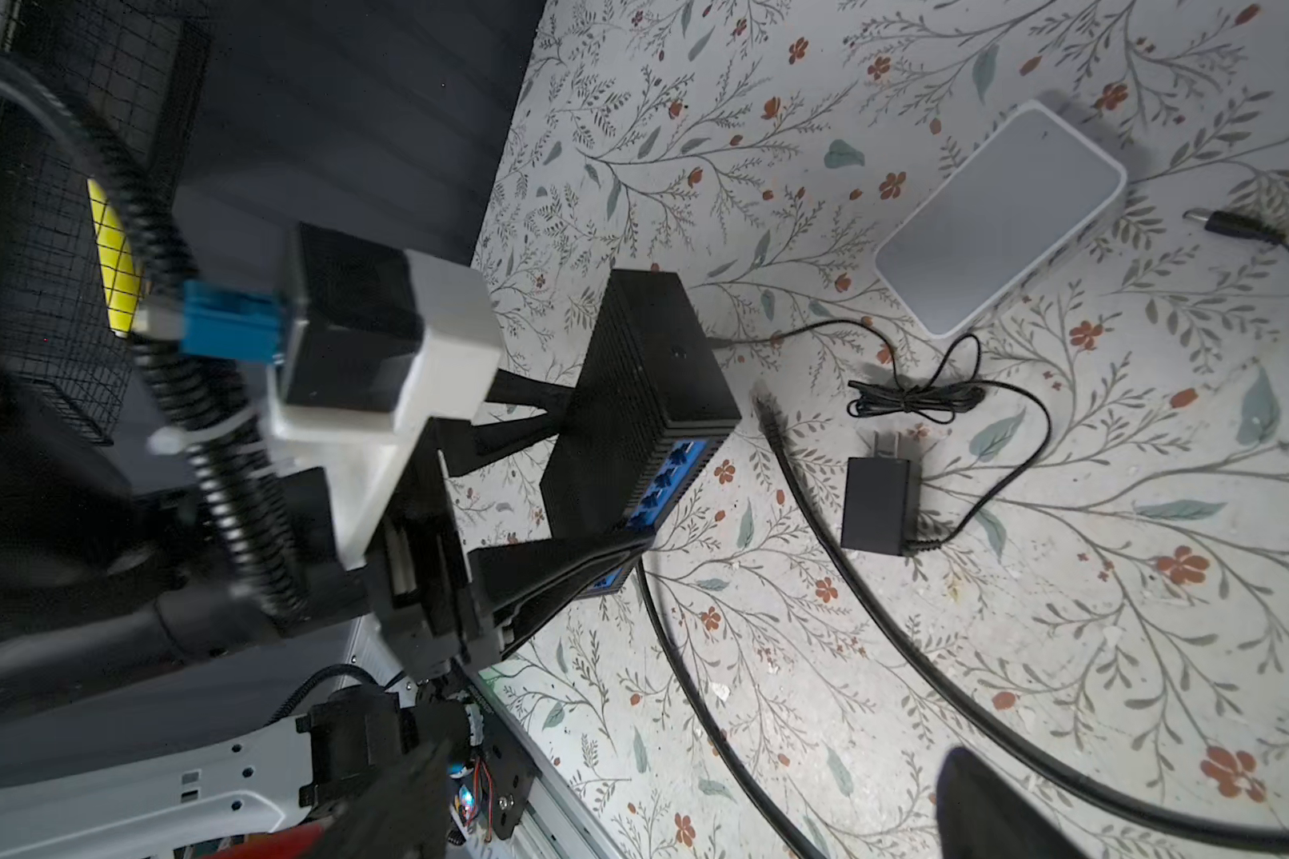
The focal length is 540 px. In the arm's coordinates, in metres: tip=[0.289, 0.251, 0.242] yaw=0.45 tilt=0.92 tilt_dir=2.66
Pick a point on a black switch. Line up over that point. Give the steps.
Black switch: at (652, 390)
Going straight down, the gripper lands at: (968, 659)
Error right in the image ≈ -0.050 m
Error up in the image ≈ 0.092 m
Image right, in the arm's axes = (cos(yaw), sin(yaw)) = (cos(0.45), sin(0.45)) = (0.900, 0.435)
Image up, in the arm's axes = (-sin(yaw), cos(yaw)) = (-0.435, 0.900)
Move = error right × image right + error up × image up = -0.050 × (0.900, 0.435) + 0.092 × (-0.435, 0.900) = (-0.085, 0.061) m
Goal = tip + move = (0.289, 0.251) + (-0.085, 0.061) = (0.204, 0.312) m
Length of the move = √((-0.085)² + 0.061²) = 0.105 m
Already lined up (within 0.02 m)? 0.105 ≥ 0.02, so no
